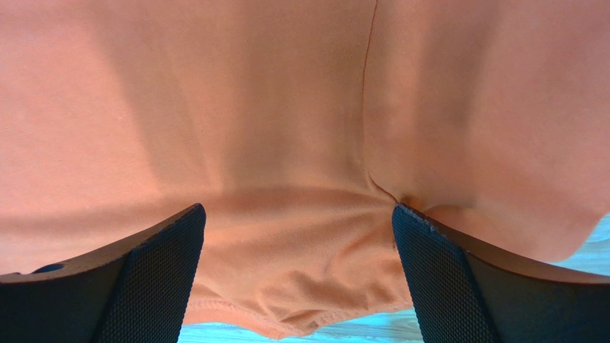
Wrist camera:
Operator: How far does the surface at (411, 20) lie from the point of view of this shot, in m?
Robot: 0.115m, roughly.
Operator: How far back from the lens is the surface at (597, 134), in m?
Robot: The surface at (597, 134) sits about 0.128m away.
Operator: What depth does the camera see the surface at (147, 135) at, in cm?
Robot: About 15.7cm.
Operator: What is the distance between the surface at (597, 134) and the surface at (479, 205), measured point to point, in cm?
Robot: About 5.3cm, straight-line.
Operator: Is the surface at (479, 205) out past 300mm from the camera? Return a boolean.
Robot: False
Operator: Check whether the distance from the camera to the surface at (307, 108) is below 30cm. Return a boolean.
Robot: True
